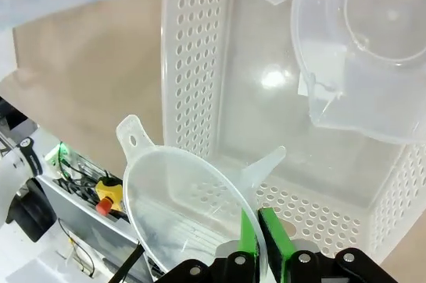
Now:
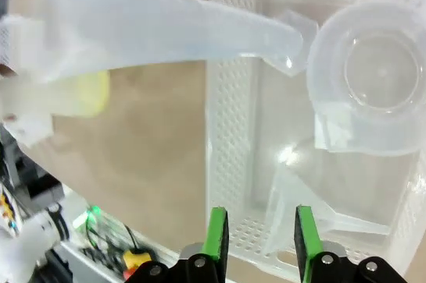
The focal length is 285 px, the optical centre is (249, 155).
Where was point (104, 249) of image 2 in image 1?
[77, 179]
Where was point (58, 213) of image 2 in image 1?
[29, 147]
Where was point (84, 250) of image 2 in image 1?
[58, 181]
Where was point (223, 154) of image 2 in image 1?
[186, 98]
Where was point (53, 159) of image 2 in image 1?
[19, 94]
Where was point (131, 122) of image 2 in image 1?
[91, 53]
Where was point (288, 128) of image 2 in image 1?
[268, 67]
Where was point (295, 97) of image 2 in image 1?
[278, 31]
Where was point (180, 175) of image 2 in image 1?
[144, 112]
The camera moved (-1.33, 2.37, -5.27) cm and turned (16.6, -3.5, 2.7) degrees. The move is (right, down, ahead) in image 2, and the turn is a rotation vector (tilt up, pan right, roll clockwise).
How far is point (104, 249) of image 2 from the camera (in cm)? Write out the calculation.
In image 1: (77, 179)
Lens distortion: too large to triangulate
Depth by eye ≈ 82.9 cm
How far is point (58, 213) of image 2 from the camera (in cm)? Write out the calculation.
In image 1: (29, 147)
Lens distortion: too large to triangulate
Depth by eye ≈ 72.7 cm
